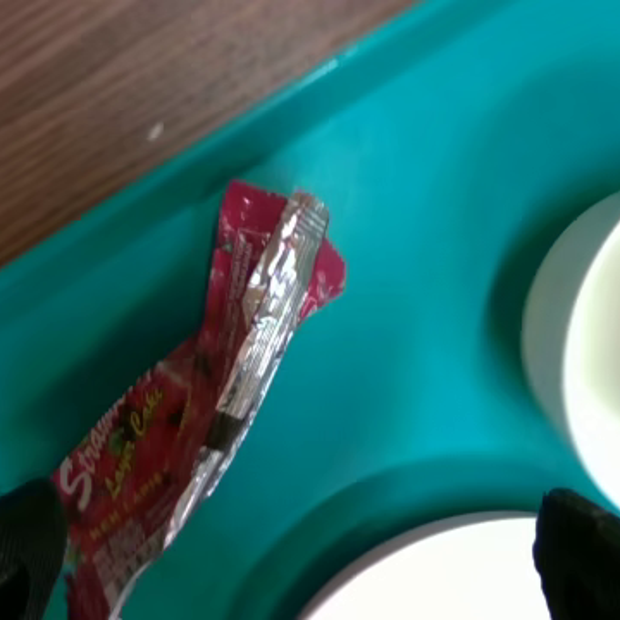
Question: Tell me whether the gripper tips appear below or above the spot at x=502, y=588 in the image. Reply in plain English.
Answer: In the image, the gripper tips are above the spot at x=502, y=588.

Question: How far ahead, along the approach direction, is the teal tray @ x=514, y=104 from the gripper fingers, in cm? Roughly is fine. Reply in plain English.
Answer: The approach depth from the fingertips to the teal tray @ x=514, y=104 is about 13 centimetres.

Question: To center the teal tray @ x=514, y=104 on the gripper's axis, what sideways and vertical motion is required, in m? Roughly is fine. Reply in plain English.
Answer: The in-plane displacement from the gripper axis to the teal tray @ x=514, y=104 amounts to 0.07 metres right and 0.05 metres up.

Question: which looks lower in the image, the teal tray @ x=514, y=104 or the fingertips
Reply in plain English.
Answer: In the image, the fingertips appear lower than the teal tray @ x=514, y=104.

